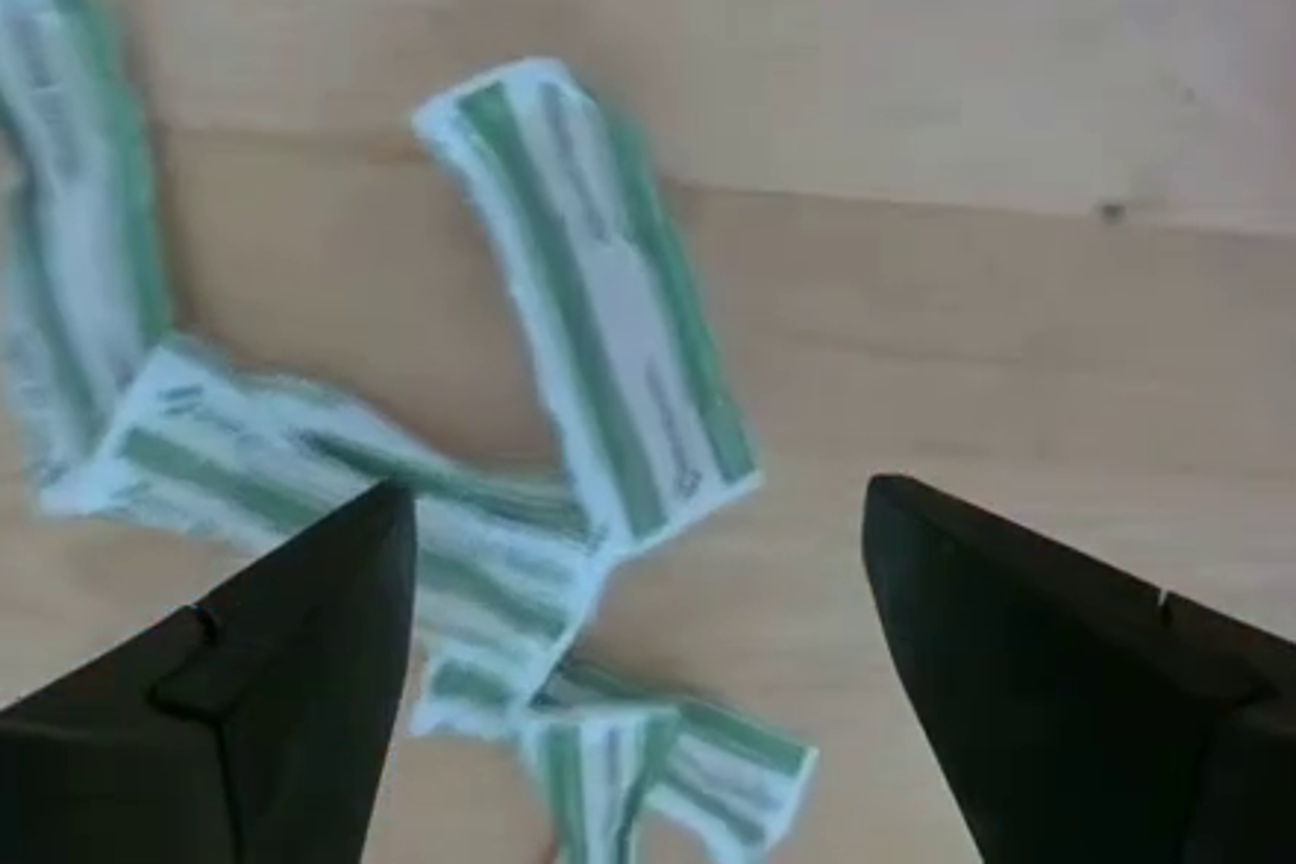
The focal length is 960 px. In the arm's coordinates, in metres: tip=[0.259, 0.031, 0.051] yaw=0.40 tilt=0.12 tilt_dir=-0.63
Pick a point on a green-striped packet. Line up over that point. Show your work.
Green-striped packet: pixel (542, 148)
Going straight down, the gripper lands at: (590, 326)
Gap right in the image ~ -0.007 m
Gap up in the image ~ 0.029 m
Image right, in the arm's axes = (cos(yaw), sin(yaw)) = (cos(0.40), sin(0.40)) = (0.921, 0.389)
Image up, in the arm's axes = (-sin(yaw), cos(yaw)) = (-0.389, 0.921)
Move = gap right * image right + gap up * image up = -0.007 * (0.921, 0.389) + 0.029 * (-0.389, 0.921) = (-0.018, 0.024) m
New position = tip + move = (0.259, 0.031) + (-0.018, 0.024) = (0.241, 0.055) m
Length of the move = sqrt((-0.018)**2 + 0.024**2) = 0.030 m
Lined up to begin with (within 0.02 m)? 0.030 >= 0.02, so no
